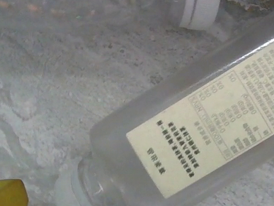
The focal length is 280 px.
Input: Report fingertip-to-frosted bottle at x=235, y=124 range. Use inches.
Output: ~1.7 in
